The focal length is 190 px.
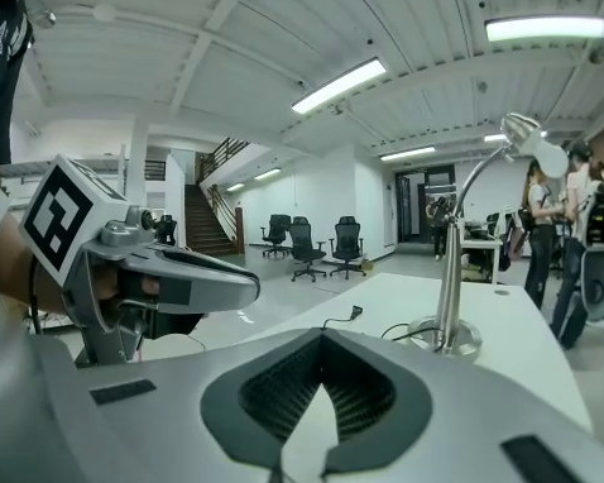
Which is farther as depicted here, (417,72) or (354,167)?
(354,167)

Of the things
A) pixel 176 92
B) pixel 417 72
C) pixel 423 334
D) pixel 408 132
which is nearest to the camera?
pixel 423 334

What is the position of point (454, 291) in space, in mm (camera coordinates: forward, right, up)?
(266, 262, -89)

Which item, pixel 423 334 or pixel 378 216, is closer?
pixel 423 334

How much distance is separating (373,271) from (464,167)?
3.70m

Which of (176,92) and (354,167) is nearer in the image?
(176,92)

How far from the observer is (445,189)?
4180 millimetres

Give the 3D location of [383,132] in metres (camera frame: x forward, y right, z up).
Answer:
(3.373, 1.646, 2.269)

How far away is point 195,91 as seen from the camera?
6.810 feet

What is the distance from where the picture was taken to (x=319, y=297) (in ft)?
8.67

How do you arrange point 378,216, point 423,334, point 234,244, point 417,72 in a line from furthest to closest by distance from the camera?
point 234,244 → point 378,216 → point 417,72 → point 423,334

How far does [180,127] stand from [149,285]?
3518 millimetres

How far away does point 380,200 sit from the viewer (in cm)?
460.4

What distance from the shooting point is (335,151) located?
4099 millimetres

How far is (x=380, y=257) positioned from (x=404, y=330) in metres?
4.74

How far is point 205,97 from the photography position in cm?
225.4

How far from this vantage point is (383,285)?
68.7 centimetres

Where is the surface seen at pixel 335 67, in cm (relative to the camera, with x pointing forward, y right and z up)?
(175.6, 35.0, 206.7)

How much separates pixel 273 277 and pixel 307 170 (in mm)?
2835

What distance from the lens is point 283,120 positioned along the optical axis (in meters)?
3.06

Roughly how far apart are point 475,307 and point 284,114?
3.49 meters

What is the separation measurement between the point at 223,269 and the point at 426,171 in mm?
5931

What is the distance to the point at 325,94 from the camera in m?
1.76
